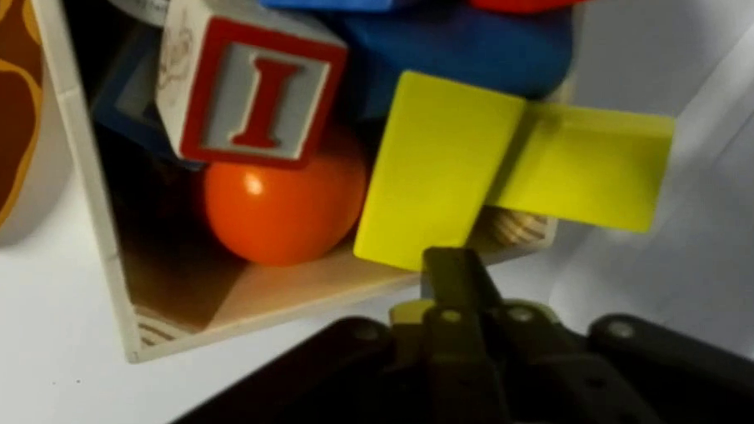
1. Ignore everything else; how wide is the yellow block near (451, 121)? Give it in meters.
0.029
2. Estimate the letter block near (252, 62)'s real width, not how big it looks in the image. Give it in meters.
0.037
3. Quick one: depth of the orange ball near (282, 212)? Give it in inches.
6.2
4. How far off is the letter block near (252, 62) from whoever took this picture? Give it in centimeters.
11.5
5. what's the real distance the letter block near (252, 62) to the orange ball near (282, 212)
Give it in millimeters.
51
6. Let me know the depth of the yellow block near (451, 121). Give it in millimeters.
143
